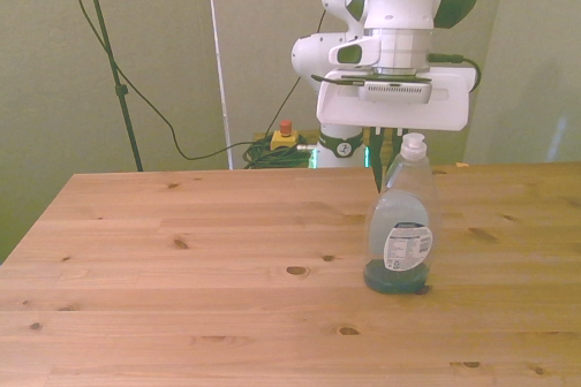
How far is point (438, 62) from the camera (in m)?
0.581
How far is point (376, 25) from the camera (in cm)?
55.4
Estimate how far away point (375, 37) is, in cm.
55.8
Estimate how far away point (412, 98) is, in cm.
59.1
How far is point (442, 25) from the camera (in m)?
0.646
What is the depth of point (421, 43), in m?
0.550
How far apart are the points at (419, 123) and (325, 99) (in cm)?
12.8
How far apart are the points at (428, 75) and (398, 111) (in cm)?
5.7
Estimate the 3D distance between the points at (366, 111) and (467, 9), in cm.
20.2
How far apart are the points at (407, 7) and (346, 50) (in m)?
0.085
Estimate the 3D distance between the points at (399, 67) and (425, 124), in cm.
9.0
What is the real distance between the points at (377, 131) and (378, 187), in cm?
8.1
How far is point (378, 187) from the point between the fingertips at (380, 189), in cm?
1.4
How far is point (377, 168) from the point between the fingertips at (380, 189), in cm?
3.7
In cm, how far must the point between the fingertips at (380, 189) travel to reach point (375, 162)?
4.6
